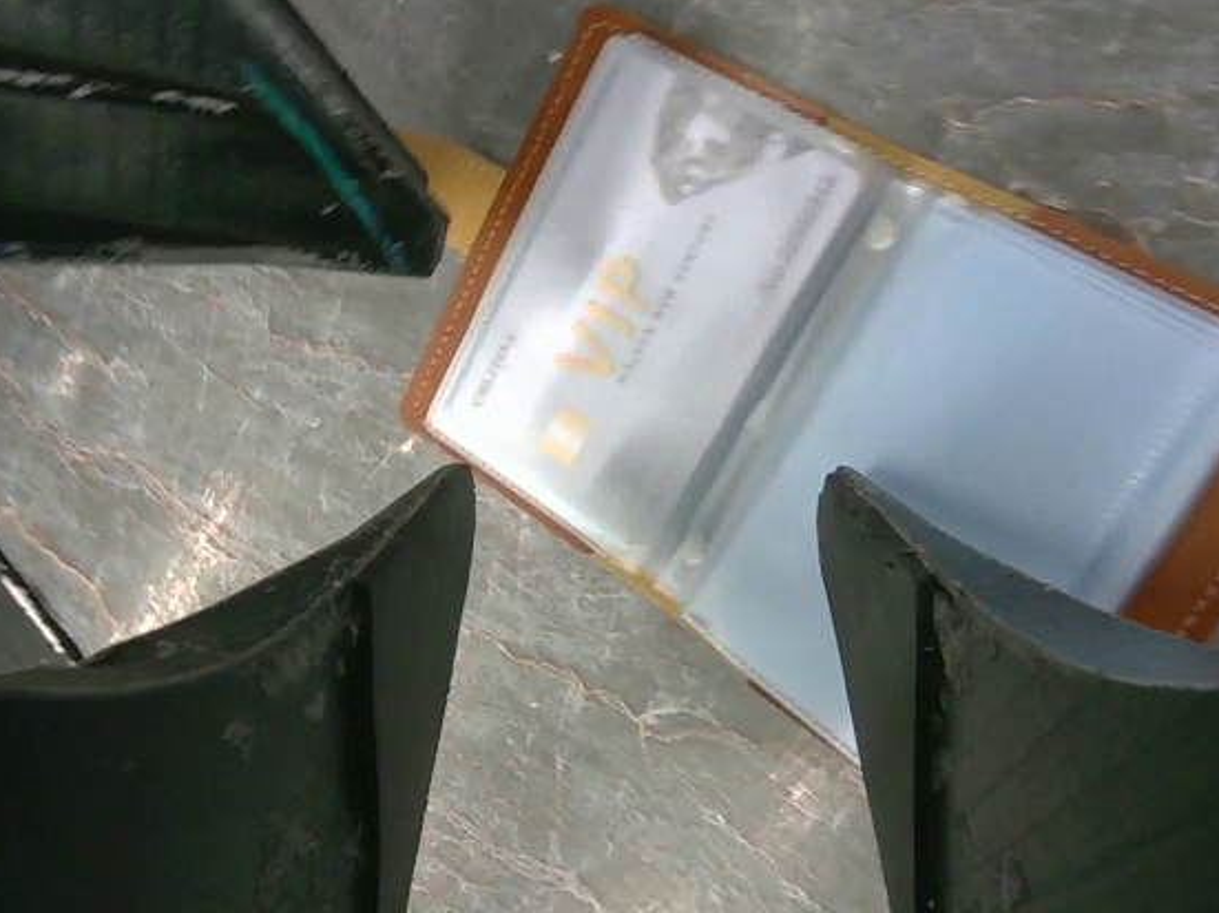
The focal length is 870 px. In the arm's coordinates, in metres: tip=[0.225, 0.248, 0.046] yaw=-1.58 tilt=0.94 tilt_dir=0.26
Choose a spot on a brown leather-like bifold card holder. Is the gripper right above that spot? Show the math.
Brown leather-like bifold card holder: pixel (726, 299)
Spot straight below the gripper: (689, 473)
Error right in the picture ≈ 0.009 m
Error up in the picture ≈ 0.035 m
Picture right, in the arm's axes = (cos(yaw), sin(yaw)) = (cos(-1.58), sin(-1.58)) = (-0.009, -1.000)
Picture up, in the arm's axes = (-sin(yaw), cos(yaw)) = (1.000, -0.009)
Move = error right × picture right + error up × picture up = 0.009 × (-0.009, -1.000) + 0.035 × (1.000, -0.009) = (0.035, -0.009) m
Goal = tip + move = (0.225, 0.248) + (0.035, -0.009) = (0.260, 0.239) m
Distance to move = √(0.035² + (-0.009)²) = 0.036 m
Lined up (within 0.02 m)? 0.036 ≥ 0.02, so no
